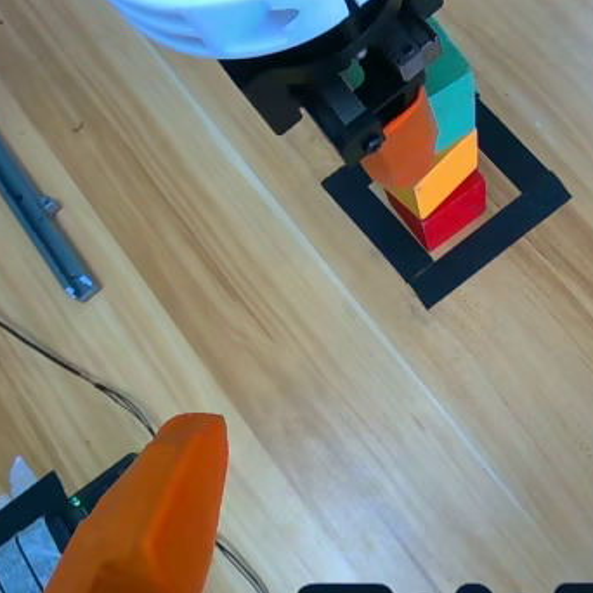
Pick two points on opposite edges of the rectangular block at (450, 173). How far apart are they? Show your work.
True size ≈ 4.2 cm
Edge pixels: (403, 204), (477, 156)
Size in pixels = √((477 − 403)² + (204 − 156)²) = 88 px
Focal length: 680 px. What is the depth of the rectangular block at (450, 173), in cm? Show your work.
Distance = focal length × true size ÷ size in pixels = 680 × 4.2 ÷ 88 = 32.5 cm
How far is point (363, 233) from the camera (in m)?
0.391
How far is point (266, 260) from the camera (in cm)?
39.7
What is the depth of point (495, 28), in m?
0.400
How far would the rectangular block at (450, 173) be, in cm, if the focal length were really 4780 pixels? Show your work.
Distance = focal length × true size ÷ size in pixels = 4780 × 4.2 ÷ 88 = 228.1 cm
